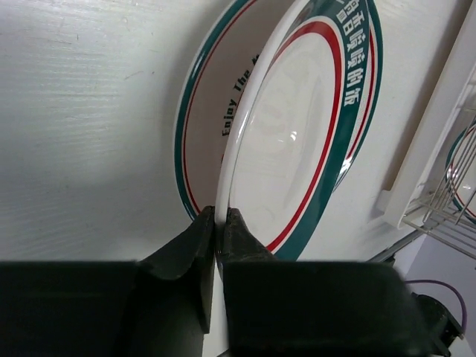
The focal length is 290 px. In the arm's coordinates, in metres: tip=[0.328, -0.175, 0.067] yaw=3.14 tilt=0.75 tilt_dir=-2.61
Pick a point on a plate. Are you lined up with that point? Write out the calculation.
Plate: at (296, 115)
Going straight down, the gripper lands at: (174, 177)
Offset right in the picture ~ 0.095 m
Offset up in the picture ~ 0.024 m
Picture right, in the arm's axes = (cos(yaw), sin(yaw)) = (cos(3.14), sin(3.14)) = (-1.000, 0.002)
Picture up, in the arm's axes = (-sin(yaw), cos(yaw)) = (-0.002, -1.000)
Move = offset right * picture right + offset up * picture up = 0.095 * (-1.000, 0.002) + 0.024 * (-0.002, -1.000) = (-0.095, -0.024) m
New position = tip + move = (0.328, -0.175) + (-0.095, -0.024) = (0.233, -0.199) m
Distance to move = sqrt((-0.095)**2 + (-0.024)**2) = 0.098 m
Lined up (within 0.02 m)? 0.098 >= 0.02, so no
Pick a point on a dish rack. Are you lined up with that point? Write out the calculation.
Dish rack: at (419, 202)
Going straight down, the gripper lands at: (174, 177)
Offset right in the picture ~ 0.401 m
Offset up in the picture ~ -0.175 m
Picture right, in the arm's axes = (cos(yaw), sin(yaw)) = (cos(3.14), sin(3.14)) = (-1.000, 0.002)
Picture up, in the arm's axes = (-sin(yaw), cos(yaw)) = (-0.002, -1.000)
Move = offset right * picture right + offset up * picture up = 0.401 * (-1.000, 0.002) + (-0.175) * (-0.002, -1.000) = (-0.401, 0.176) m
New position = tip + move = (0.328, -0.175) + (-0.401, 0.176) = (-0.073, 0.001) m
Distance to move = sqrt((-0.401)**2 + 0.176**2) = 0.438 m
Lined up (within 0.02 m)? 0.438 >= 0.02, so no
